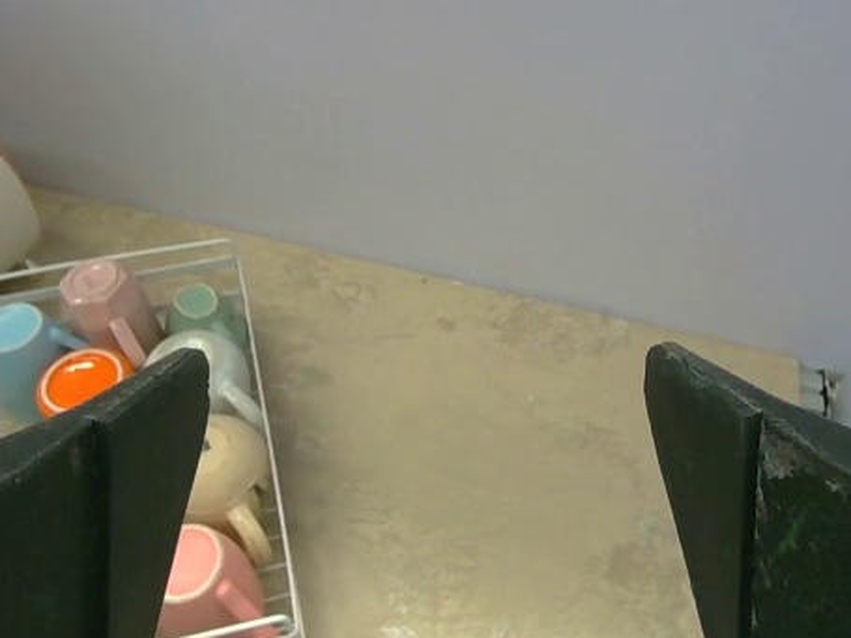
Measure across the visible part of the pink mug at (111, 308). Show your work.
Real span ≈ 7.2 cm
Opposite edges: (89, 339), (135, 277)
Span in pixels = √((135 - 89)² + (339 - 277)²) = 77 px
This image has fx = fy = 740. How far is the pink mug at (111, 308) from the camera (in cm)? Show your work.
Depth = focal length × real span / span in pixels = 740 × 7.2 / 77 = 69.2 cm
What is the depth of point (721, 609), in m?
0.112
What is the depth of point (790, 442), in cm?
9.1
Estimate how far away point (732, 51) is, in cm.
63.2
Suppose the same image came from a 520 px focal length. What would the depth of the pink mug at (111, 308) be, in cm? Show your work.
Depth = focal length × real span / span in pixels = 520 × 7.2 / 77 = 48.6 cm
